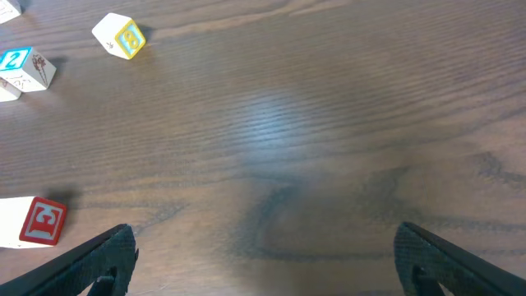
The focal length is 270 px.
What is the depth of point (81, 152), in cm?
22.8
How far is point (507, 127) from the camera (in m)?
0.187
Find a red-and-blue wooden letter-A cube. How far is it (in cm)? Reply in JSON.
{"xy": [46, 213], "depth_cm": 18.8}
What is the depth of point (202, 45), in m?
0.269
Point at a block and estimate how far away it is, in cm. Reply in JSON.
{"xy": [116, 31], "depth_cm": 25.1}
